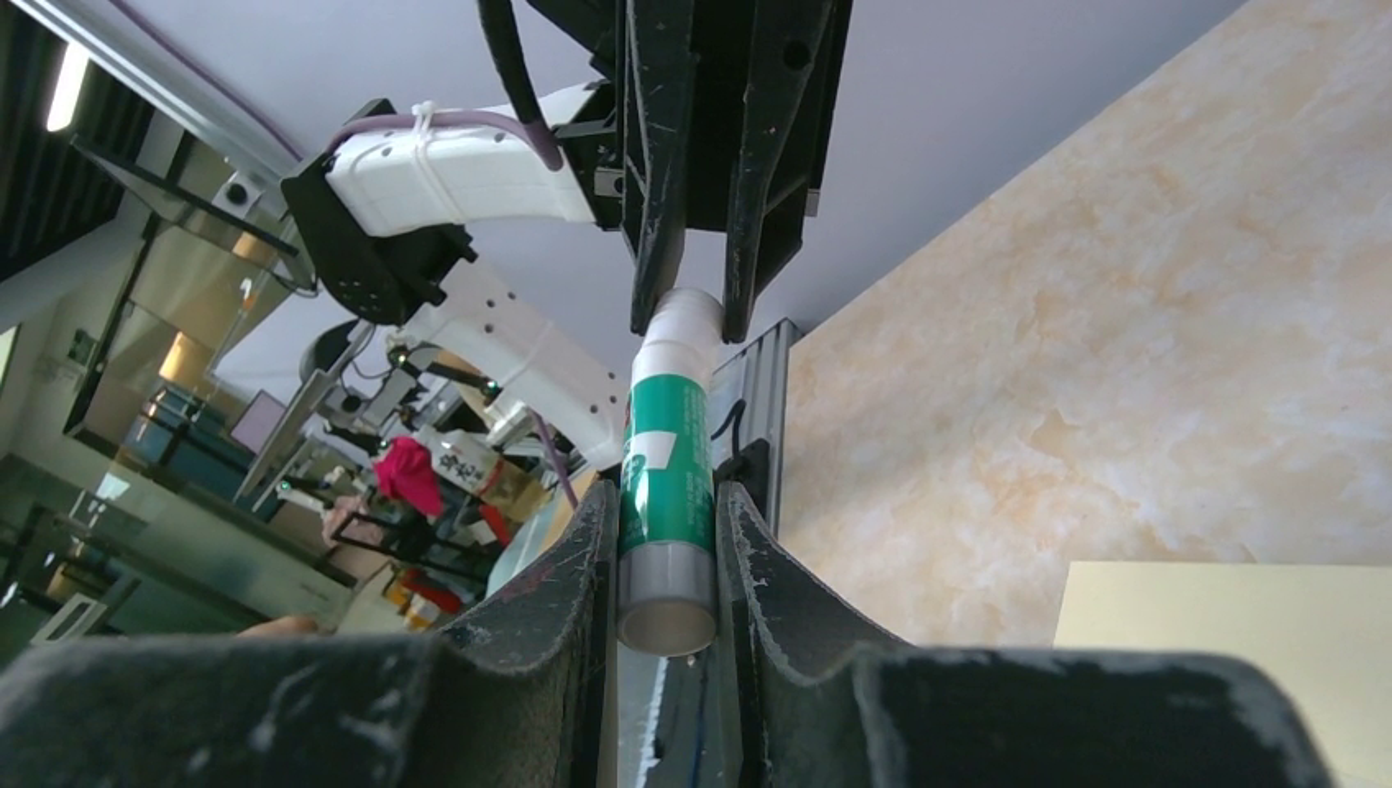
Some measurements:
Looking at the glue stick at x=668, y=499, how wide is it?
0.7 inches
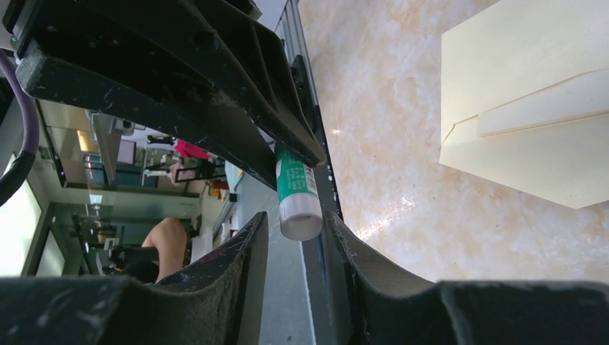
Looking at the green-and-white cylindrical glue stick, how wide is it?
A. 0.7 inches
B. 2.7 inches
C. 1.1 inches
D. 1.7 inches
A.
